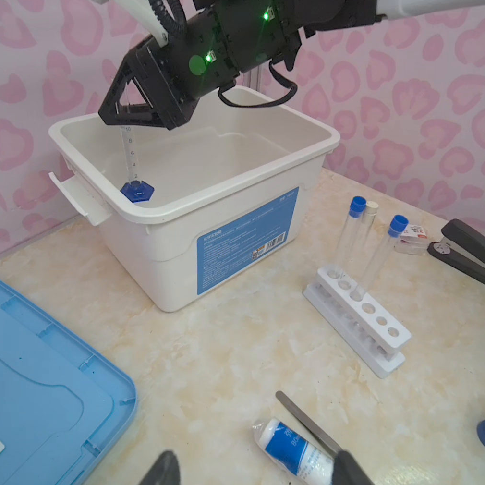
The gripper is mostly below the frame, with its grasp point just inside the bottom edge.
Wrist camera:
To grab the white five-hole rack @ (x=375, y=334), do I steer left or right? right
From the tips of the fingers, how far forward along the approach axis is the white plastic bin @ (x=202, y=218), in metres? 0.284
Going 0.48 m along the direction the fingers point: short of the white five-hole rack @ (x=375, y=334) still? no
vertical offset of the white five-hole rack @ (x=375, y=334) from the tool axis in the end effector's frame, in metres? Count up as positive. -0.140
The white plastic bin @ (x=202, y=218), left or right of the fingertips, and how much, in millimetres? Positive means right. -50
